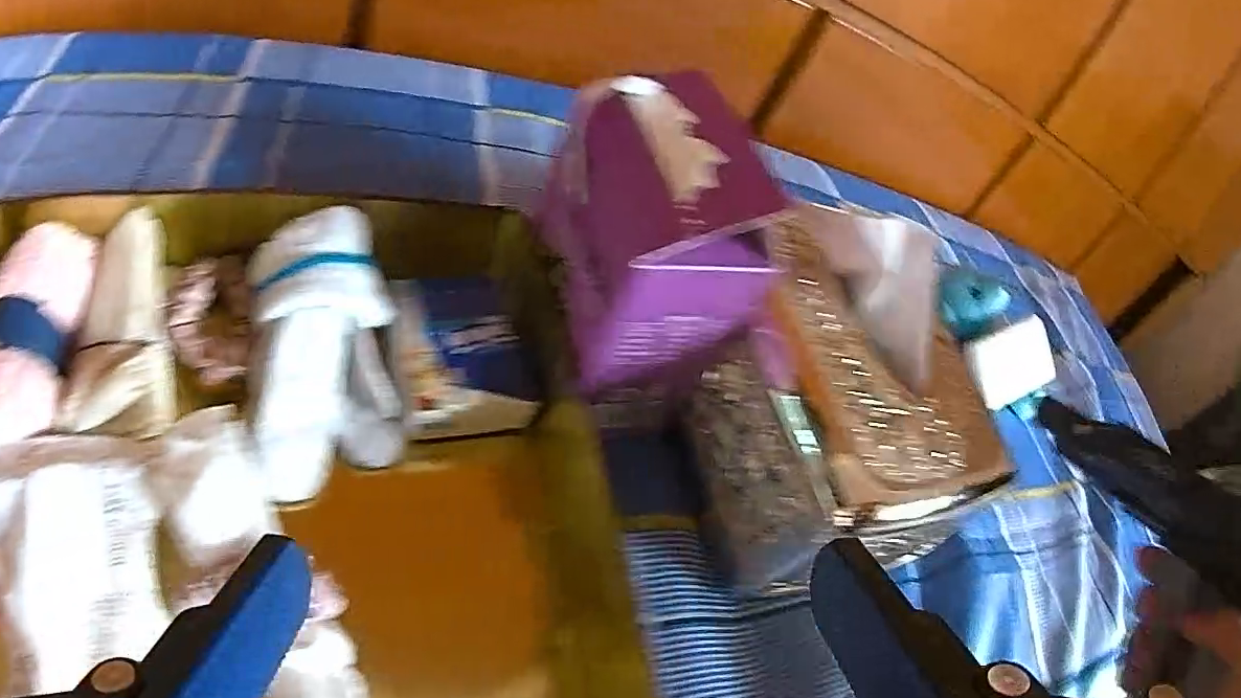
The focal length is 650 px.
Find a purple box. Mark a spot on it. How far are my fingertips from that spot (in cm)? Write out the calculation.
Where the fingertips would meet: pixel (555, 523), depth: about 13.1 cm
Purple box: pixel (659, 194), depth: about 21.5 cm
Ahead = object depth - fingertip depth = 21.5 - 13.1 = 8.4 cm
Right of the fingertips: about 3.6 cm
Down from the fingertips: about -9.0 cm
Total distance = sqrt(ahead^2 + right^2 + down^2) = sqrt(8.4^2 + 3.6^2 + (-9.0)^2) = 12.8 cm
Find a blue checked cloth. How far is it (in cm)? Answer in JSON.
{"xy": [159, 118], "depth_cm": 34.2}
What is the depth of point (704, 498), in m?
0.286
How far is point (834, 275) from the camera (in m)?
0.265
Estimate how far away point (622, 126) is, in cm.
23.5
